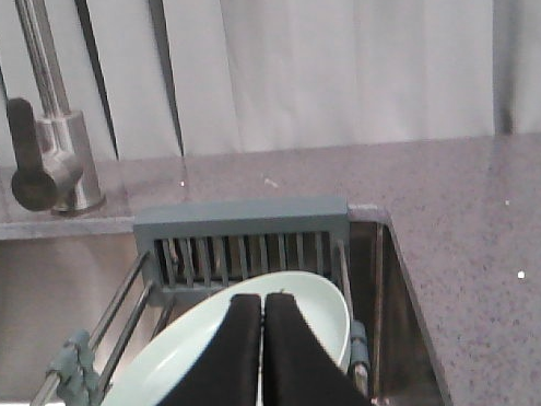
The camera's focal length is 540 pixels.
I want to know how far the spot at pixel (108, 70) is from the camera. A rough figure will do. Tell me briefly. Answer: Looks like 0.63 m.
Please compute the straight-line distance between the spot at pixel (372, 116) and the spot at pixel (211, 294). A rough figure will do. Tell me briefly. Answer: Best guess: 0.28 m.
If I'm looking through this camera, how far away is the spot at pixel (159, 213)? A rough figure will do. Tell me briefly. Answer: It's 0.50 m away.
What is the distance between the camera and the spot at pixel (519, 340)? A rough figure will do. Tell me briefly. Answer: 0.30 m from the camera.
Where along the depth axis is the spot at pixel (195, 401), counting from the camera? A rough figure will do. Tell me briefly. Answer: Roughly 0.08 m.
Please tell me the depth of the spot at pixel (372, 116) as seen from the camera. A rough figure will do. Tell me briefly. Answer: Roughly 0.63 m from the viewpoint.
